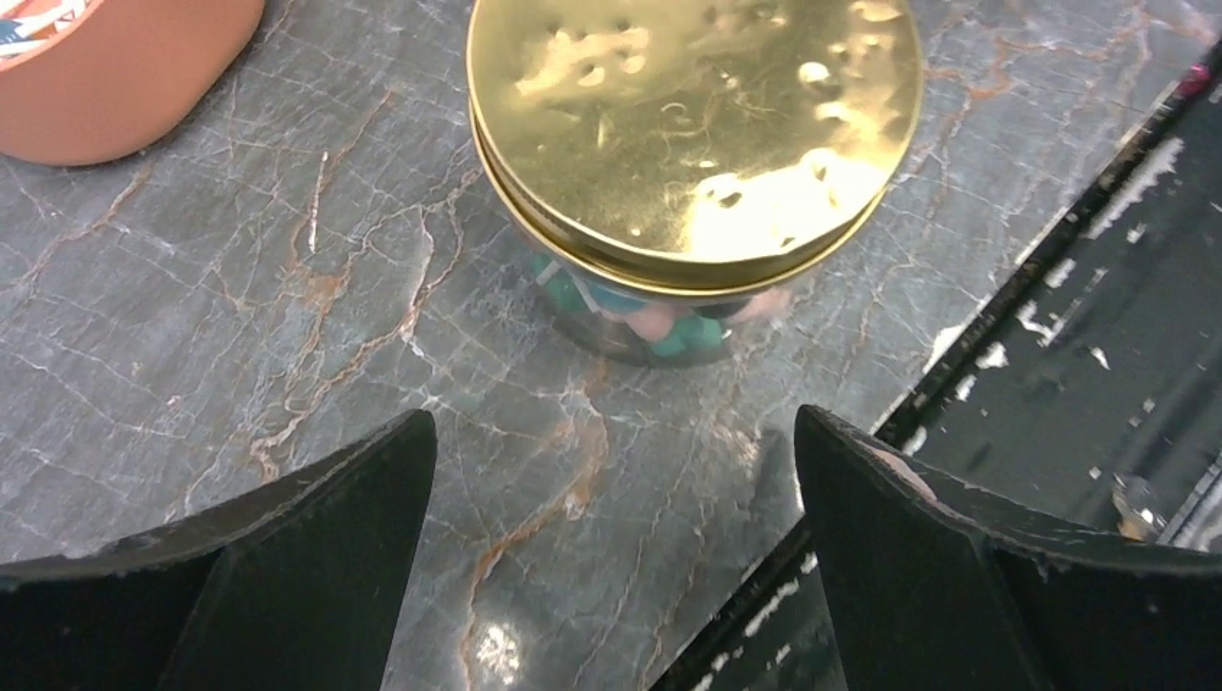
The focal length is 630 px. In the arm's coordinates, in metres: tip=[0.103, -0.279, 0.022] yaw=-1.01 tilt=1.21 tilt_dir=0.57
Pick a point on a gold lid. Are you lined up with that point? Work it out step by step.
Gold lid: at (693, 125)
Going straight down, the gripper lands at: (613, 435)
Error right in the image ≈ 0.014 m
Error up in the image ≈ 0.038 m
Image right, in the arm's axes = (cos(yaw), sin(yaw)) = (cos(-1.01), sin(-1.01)) = (0.532, -0.847)
Image up, in the arm's axes = (-sin(yaw), cos(yaw)) = (0.847, 0.532)
Move = error right × image right + error up × image up = 0.014 × (0.532, -0.847) + 0.038 × (0.847, 0.532) = (0.040, 0.008) m
Goal = tip + move = (0.103, -0.279) + (0.040, 0.008) = (0.143, -0.271) m
Length of the move = √(0.040² + 0.008²) = 0.041 m
Lined up (within 0.02 m)? 0.041 ≥ 0.02, so no
